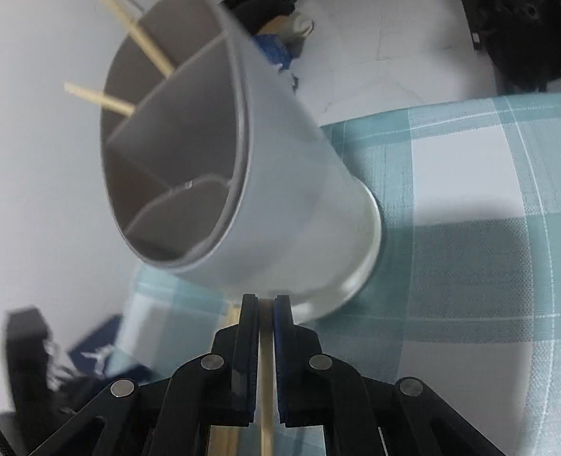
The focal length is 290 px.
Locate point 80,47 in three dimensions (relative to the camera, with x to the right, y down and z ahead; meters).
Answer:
(-0.733, -0.674, 0.740)

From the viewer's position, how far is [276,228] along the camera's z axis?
4.16 inches

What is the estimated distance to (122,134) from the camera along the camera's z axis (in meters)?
0.129

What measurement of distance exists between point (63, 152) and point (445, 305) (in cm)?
108.2

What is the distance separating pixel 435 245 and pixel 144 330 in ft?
0.906

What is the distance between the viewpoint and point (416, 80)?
2.542 feet

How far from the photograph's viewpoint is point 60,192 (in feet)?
2.550

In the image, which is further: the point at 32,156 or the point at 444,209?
the point at 32,156

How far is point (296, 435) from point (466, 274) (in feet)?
0.438

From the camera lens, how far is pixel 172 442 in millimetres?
47

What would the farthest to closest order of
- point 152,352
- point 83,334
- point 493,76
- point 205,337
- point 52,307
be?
point 83,334, point 52,307, point 493,76, point 152,352, point 205,337

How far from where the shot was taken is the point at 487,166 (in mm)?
149

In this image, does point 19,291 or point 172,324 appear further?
point 19,291

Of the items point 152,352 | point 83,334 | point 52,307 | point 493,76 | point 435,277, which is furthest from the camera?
point 83,334

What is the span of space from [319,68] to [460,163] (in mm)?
1148

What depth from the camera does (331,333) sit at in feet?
0.543

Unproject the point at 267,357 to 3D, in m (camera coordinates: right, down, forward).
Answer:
(-0.005, 0.054, 0.114)

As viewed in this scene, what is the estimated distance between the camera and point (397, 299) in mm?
153

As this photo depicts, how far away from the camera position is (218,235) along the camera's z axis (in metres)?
0.092

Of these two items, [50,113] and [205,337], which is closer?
[205,337]

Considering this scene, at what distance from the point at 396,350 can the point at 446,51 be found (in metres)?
1.042

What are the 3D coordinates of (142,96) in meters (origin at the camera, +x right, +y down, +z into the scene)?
(-0.077, -0.074, 0.139)
